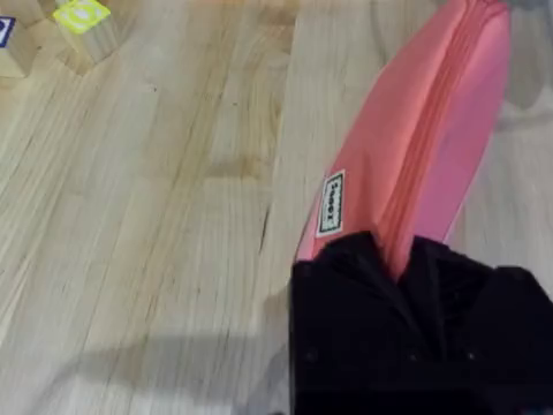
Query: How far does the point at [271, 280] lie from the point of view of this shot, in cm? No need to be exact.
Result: 26cm.
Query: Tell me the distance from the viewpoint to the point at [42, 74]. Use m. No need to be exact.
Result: 0.32m.
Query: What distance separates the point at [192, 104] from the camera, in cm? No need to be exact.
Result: 31cm.
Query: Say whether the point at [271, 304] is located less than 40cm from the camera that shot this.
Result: Yep.
